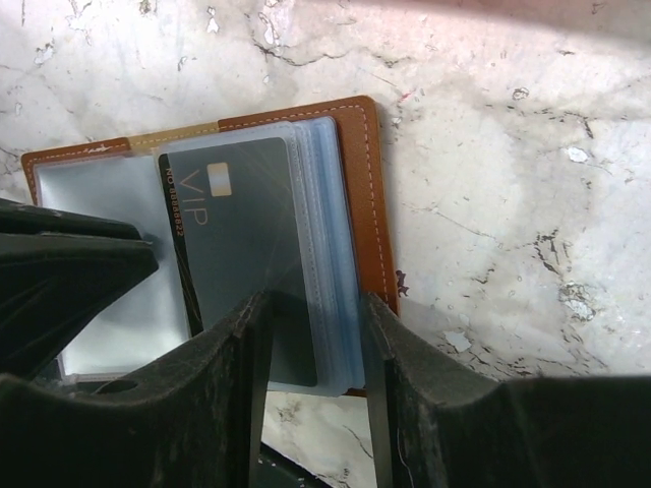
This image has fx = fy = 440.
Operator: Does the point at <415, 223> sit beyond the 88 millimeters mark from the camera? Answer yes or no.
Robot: Yes.
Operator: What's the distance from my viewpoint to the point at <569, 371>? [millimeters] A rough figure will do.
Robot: Somewhere near 134 millimeters.
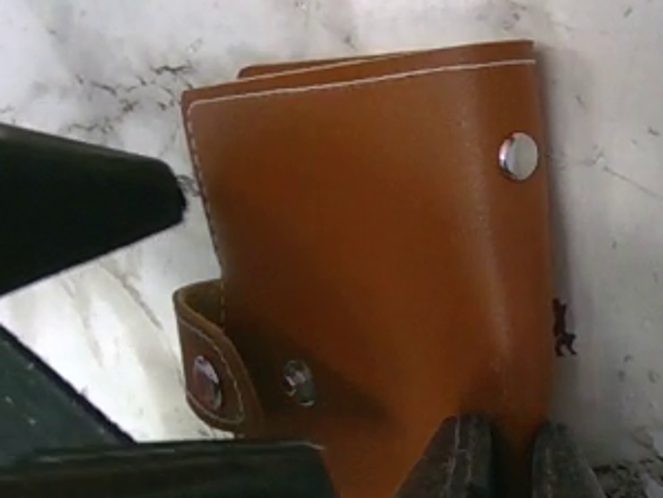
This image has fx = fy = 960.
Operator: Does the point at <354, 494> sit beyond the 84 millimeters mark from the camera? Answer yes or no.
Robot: Yes.
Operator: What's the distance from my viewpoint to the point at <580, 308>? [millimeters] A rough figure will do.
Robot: Somewhere near 143 millimeters.
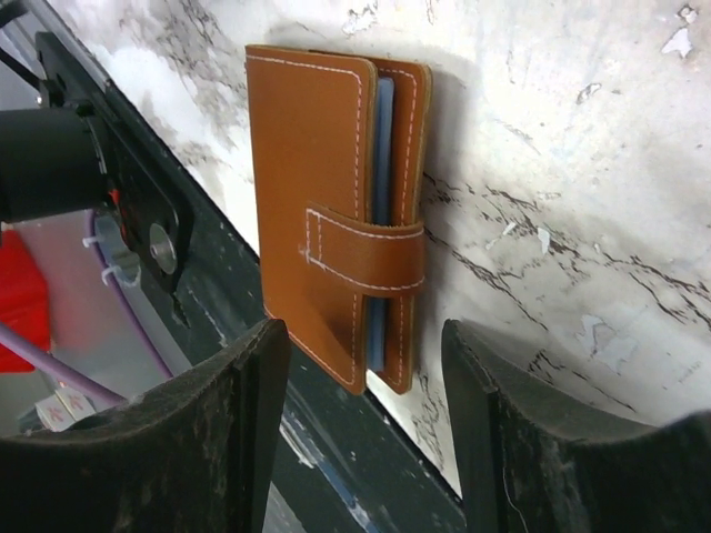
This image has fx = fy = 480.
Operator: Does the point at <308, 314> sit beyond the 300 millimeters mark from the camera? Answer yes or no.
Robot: No.
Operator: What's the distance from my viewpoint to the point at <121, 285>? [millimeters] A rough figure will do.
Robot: Somewhere near 385 millimeters.
